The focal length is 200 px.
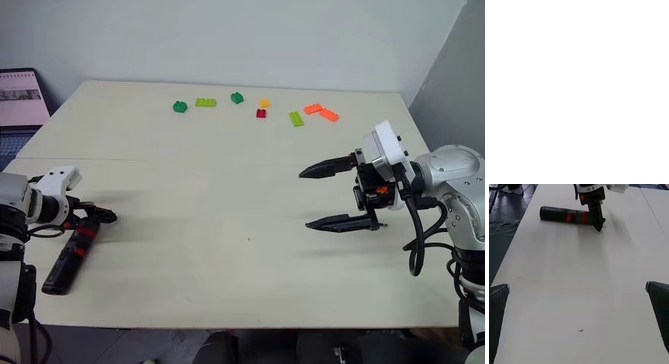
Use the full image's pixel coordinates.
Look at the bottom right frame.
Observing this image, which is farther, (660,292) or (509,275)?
(509,275)

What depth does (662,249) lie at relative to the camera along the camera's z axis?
491 mm

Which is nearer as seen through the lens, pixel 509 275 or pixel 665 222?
pixel 509 275

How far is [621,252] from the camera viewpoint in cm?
45.5

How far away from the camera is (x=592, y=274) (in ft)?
1.28

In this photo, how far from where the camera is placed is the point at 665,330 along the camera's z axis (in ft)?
0.30

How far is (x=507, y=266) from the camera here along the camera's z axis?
37.4 centimetres

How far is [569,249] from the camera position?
0.43 meters

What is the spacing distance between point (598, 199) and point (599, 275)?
18.7cm

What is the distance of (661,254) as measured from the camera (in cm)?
47.5

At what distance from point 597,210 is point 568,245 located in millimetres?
113

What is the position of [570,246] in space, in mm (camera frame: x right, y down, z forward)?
(-20, -59, 443)

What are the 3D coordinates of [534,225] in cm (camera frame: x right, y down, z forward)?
(-11.1, -12.0, 49.0)

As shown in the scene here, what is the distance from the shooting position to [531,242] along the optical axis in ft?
1.43

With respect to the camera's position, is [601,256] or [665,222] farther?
[665,222]

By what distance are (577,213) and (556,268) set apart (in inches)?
7.38

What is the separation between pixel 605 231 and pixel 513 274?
25.6 cm
